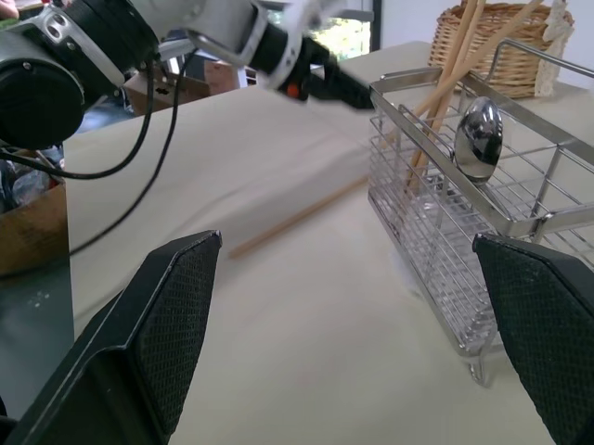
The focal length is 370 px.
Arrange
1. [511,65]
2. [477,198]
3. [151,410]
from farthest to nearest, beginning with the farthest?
1. [511,65]
2. [477,198]
3. [151,410]

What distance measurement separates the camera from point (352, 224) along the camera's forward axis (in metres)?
0.386

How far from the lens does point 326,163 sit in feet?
1.583

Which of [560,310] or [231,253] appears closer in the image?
[560,310]

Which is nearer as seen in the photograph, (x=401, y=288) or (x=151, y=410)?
(x=151, y=410)

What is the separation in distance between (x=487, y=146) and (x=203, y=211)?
30.7 cm

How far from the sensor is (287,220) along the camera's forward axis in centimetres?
39.9

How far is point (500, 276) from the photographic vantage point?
0.289ft

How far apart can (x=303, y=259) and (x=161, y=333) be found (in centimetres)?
29.3

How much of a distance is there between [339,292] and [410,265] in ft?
0.223

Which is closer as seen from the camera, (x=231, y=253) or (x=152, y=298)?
(x=152, y=298)

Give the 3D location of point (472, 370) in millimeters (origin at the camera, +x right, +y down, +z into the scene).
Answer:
(126, 104, 256)

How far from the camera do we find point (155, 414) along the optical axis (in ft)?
0.207

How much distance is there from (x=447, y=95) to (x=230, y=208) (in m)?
0.249

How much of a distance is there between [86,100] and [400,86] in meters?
0.250

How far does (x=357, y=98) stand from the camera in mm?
382

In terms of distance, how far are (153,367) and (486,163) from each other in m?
0.196

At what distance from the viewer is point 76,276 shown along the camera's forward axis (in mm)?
363

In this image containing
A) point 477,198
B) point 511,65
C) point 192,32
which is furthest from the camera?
point 511,65

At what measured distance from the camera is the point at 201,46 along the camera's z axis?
309 millimetres

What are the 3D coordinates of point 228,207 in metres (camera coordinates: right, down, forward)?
(-0.073, -0.017, 0.425)

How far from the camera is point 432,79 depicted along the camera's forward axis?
31.7 cm

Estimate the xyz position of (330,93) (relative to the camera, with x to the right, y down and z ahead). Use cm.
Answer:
(3.9, -13.0, 37.3)
